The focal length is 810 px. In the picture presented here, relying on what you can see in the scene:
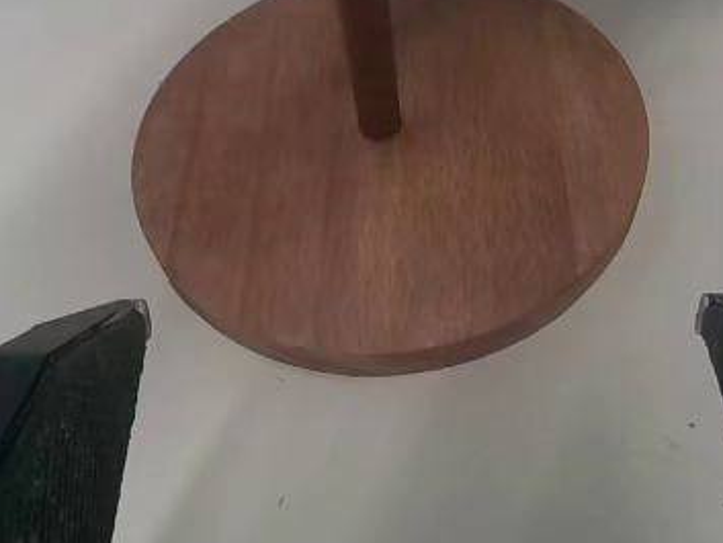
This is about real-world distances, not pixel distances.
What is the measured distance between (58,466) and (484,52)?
0.591 feet

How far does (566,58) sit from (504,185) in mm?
47

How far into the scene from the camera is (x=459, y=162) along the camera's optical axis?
8.06 inches

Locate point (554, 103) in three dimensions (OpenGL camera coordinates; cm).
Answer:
(5.1, 4.4, -21.2)

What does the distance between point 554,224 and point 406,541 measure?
8.0cm

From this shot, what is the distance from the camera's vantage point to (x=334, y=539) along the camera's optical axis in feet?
0.58

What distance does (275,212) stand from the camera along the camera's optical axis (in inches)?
8.02

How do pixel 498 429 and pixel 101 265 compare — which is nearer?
pixel 498 429

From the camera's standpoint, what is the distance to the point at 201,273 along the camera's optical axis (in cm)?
19.7

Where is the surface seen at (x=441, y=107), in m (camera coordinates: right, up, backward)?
(0.021, 0.044, -0.215)

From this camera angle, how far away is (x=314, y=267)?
0.20 m

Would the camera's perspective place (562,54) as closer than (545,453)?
No

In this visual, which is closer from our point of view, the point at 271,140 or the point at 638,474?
the point at 638,474

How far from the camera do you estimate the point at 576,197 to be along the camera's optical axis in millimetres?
195

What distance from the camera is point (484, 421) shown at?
18.9 cm

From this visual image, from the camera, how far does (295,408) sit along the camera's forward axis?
0.637ft

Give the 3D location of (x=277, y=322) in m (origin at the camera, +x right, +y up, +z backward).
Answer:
(-0.019, -0.012, -0.187)

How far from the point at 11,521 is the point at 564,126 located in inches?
6.81

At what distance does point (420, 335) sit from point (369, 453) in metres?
0.03

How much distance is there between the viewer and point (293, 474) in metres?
0.19

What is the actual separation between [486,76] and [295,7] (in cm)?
6.8
